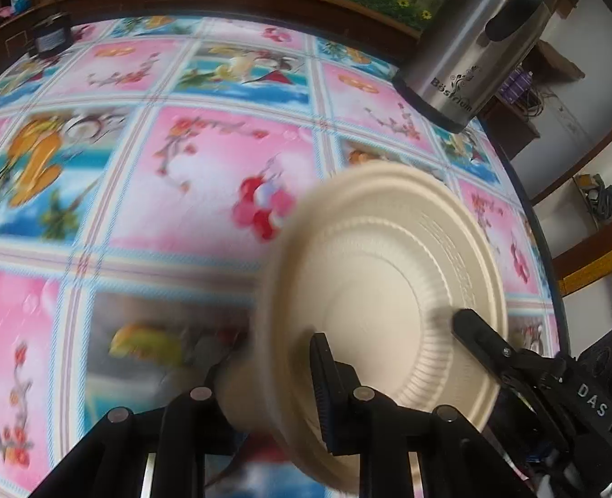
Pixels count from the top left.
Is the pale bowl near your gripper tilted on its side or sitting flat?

Tilted on its side

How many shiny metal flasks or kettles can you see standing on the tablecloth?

Just one

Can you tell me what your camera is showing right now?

A black gripper is at a tilted cream-coloured bowl above a table with a colourful patterned cloth, with a shiny metal container standing near the far edge.

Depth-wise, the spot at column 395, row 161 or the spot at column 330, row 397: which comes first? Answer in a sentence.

The spot at column 330, row 397 is closest.

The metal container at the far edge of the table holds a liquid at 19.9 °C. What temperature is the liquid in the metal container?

19.9 °C

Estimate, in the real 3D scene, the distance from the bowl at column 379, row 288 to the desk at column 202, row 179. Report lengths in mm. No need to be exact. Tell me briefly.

Close to 119 mm.

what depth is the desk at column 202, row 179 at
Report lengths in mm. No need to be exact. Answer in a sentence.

I'd estimate 157 mm.

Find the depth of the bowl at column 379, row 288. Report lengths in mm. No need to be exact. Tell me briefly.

143 mm from the camera.

